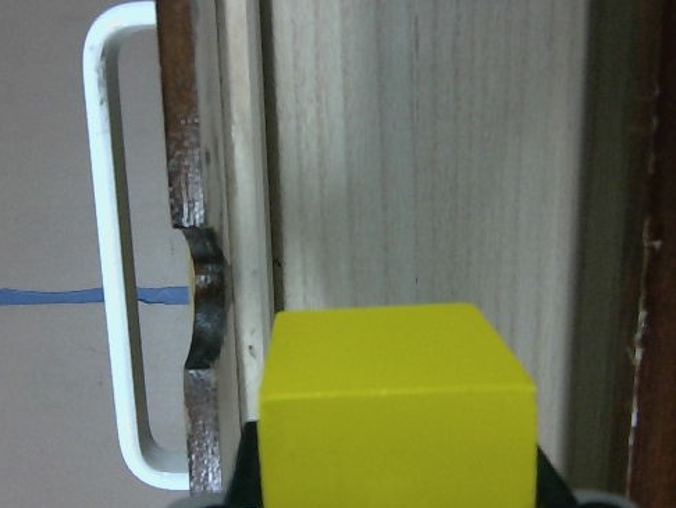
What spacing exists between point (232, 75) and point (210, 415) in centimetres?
10.0

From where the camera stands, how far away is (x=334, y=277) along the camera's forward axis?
24.7 cm

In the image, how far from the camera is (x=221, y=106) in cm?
19.4

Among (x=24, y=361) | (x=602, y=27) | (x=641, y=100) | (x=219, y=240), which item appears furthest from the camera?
(x=24, y=361)

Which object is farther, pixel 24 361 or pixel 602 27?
pixel 24 361

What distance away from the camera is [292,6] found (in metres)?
0.22

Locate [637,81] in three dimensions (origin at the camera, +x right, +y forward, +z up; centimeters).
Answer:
(7.3, 15.5, 4.2)

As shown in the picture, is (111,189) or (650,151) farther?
(111,189)

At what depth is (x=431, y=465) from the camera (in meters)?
0.12

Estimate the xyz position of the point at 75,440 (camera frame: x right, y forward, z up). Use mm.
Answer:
(-160, 398, -114)

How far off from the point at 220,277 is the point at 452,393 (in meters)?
0.10

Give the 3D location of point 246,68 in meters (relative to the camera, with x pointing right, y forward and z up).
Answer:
(-0.028, 0.193, 0.056)

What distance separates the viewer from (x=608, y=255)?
6.99 inches

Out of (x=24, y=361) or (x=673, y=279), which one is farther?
(x=24, y=361)

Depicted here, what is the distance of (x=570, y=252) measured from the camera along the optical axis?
0.812ft

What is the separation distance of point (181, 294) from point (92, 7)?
166 mm

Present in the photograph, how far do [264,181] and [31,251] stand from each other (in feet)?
0.69

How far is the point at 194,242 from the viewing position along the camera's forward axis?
0.616ft

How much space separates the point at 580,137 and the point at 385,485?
169mm

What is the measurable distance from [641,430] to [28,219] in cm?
32.8

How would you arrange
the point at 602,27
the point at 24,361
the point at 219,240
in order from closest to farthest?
the point at 219,240, the point at 602,27, the point at 24,361

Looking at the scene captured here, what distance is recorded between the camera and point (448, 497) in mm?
117

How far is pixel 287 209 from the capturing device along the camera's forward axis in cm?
24.0
